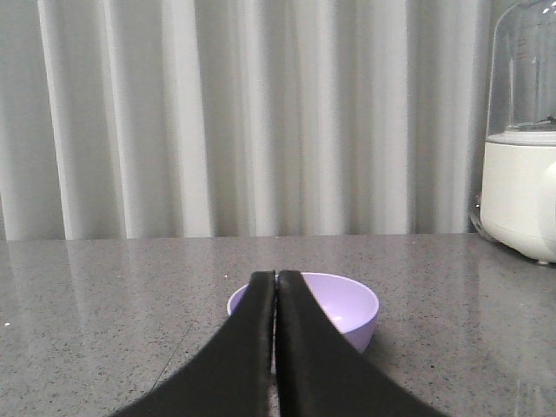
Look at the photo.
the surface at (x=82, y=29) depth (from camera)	32.0 inches.
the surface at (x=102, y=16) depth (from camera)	30.9 inches.
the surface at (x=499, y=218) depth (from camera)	25.4 inches.
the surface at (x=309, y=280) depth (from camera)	17.5 inches.
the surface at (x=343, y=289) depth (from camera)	16.8 inches.
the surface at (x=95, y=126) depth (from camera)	33.2 inches.
